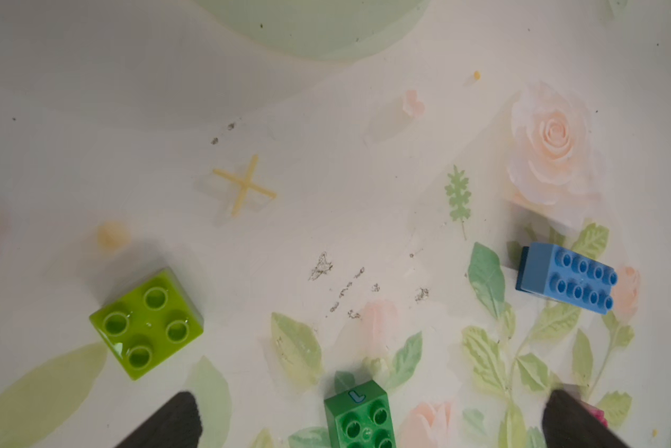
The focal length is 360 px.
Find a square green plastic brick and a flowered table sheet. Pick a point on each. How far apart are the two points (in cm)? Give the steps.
Square green plastic brick: at (150, 322), depth ≈ 15.4 cm
Flowered table sheet: at (69, 94), depth ≈ 16.1 cm
Gap in the image plane ≈ 10.3 cm
Depth gap = 16.1 - 15.4 = 0.7 cm
Straight-line distance = sqrt(gap in the image plane^2 + depth gap^2) = sqrt(10.3^2 + 0.7^2) = 10.3 cm
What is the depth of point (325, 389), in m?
0.204
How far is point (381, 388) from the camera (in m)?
0.205
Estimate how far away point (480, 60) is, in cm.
26.5
